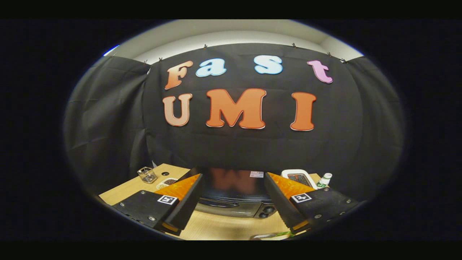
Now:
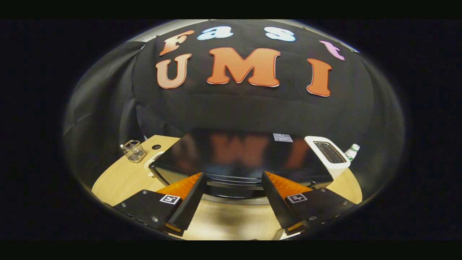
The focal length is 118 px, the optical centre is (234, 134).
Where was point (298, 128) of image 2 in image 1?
[284, 162]
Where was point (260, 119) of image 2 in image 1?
[250, 155]
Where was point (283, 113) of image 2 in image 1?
[269, 149]
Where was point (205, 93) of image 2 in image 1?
[205, 133]
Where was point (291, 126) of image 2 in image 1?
[278, 160]
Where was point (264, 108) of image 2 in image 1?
[253, 146]
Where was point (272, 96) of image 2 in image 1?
[260, 136]
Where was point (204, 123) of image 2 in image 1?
[204, 157]
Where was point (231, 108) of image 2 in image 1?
[226, 147]
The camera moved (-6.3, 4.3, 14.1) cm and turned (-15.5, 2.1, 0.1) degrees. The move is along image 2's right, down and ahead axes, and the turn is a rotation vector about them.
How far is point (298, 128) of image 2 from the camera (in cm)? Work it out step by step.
In image 1: (284, 162)
Lens distortion: too large to triangulate
Depth by eye ≈ 60.3 cm
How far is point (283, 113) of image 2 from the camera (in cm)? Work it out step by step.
In image 1: (269, 149)
Lens distortion: too large to triangulate
Depth by eye ≈ 57.8 cm
